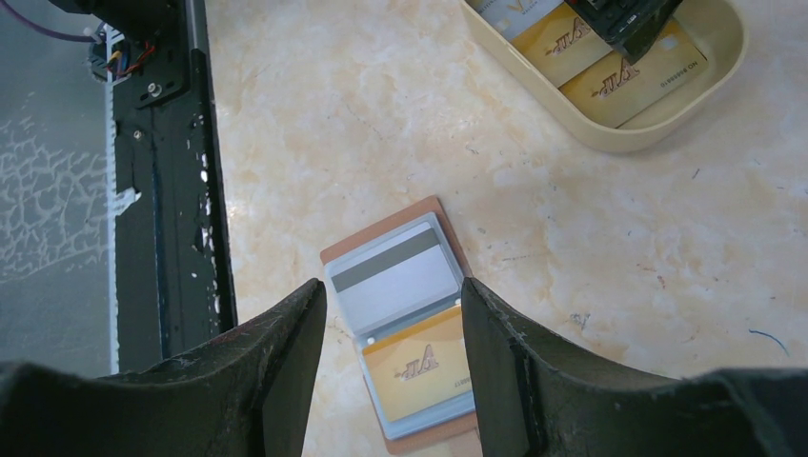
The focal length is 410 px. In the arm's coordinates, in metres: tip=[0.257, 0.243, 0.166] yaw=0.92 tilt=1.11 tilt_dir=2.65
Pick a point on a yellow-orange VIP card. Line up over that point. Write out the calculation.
Yellow-orange VIP card: at (416, 362)
Going straight down, the gripper lands at: (461, 304)
Gap right in the image ≈ -0.031 m
Gap up in the image ≈ -0.040 m
Image right, in the arm's axes = (cos(yaw), sin(yaw)) = (cos(0.92), sin(0.92)) = (0.606, 0.796)
Image up, in the arm's axes = (-sin(yaw), cos(yaw)) = (-0.796, 0.606)
Move = gap right * image right + gap up * image up = -0.031 * (0.606, 0.796) + (-0.040) * (-0.796, 0.606) = (0.013, -0.049) m
New position = tip + move = (0.257, 0.243) + (0.013, -0.049) = (0.270, 0.194) m
Length of the move = sqrt(0.013^2 + (-0.049)^2) = 0.051 m
Lined up already (within 0.02 m)? 0.051 >= 0.02, so no
